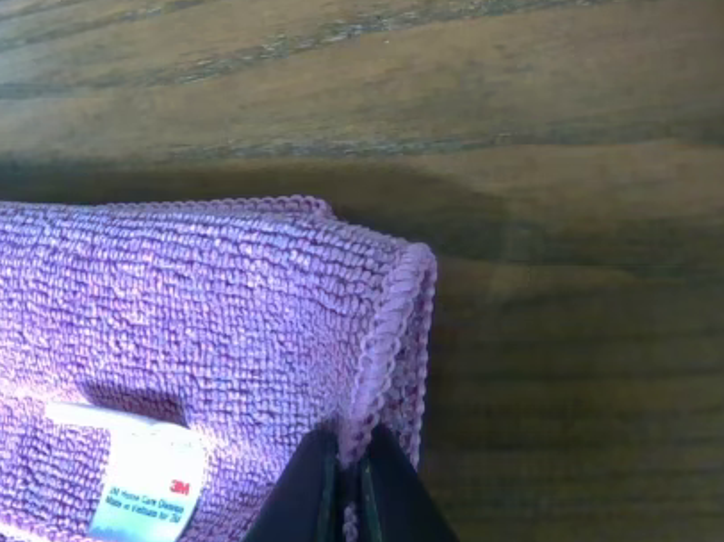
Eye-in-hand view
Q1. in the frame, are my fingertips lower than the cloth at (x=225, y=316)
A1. Yes.

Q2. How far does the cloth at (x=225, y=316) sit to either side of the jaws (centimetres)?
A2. Maybe 2.0 cm left.

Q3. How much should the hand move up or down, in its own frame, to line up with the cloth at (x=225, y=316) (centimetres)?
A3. It's 2.1 cm up.

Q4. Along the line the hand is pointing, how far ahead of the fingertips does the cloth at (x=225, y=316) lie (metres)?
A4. The cloth at (x=225, y=316) is 0.015 m ahead.

